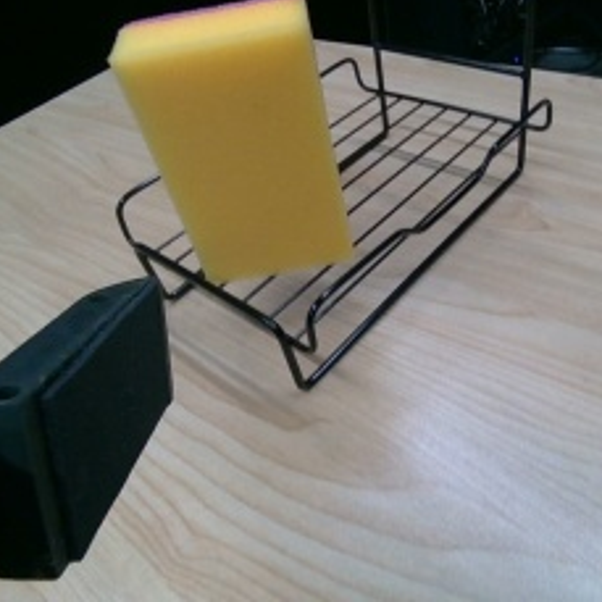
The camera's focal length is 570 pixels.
Report the depth value at the yellow sponge located at <214, 67>. Measure in millimeters. Roughly is fine.
198
How wide do my fingers need to spread to hold the yellow sponge located at <214, 67> in millimeters? Roughly is fine.
67
